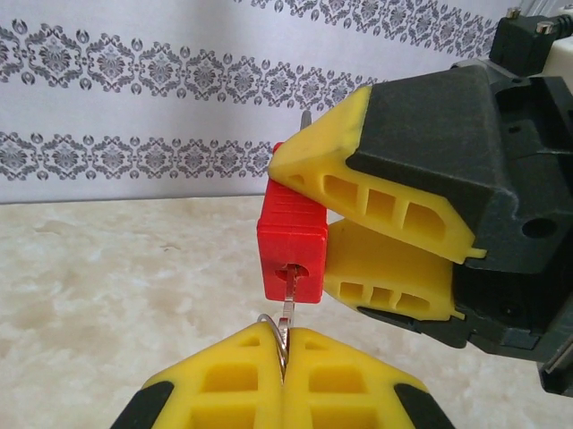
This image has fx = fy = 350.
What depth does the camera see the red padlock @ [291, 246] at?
4.1 in.
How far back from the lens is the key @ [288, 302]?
4.0 in.
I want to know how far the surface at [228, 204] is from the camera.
24.2 in.
